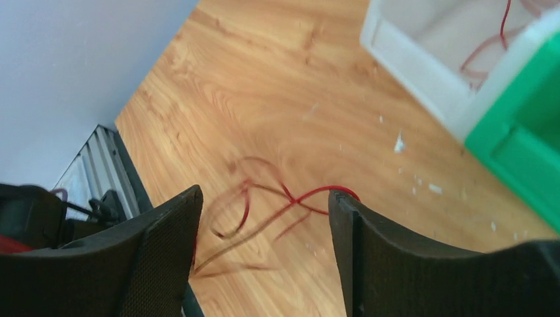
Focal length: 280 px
lens-to-spot at pixel <57, 174> distance	23.0 inches
nearer the camera, the spot at pixel <105, 72> or the spot at pixel <141, 263>	the spot at pixel <141, 263>
farther one between the spot at pixel <180, 48> and the spot at pixel <407, 214>	the spot at pixel <180, 48>
closest to lens, the spot at pixel <25, 83> or the spot at pixel <98, 286>	the spot at pixel <98, 286>
dist the spot at pixel <407, 214> to the spot at pixel <98, 286>	7.4 inches
the spot at pixel <141, 263>–the spot at pixel <25, 83> distance	22.9 inches
real distance the spot at pixel <180, 48> to the spot at pixel <105, 72>	6.5 inches
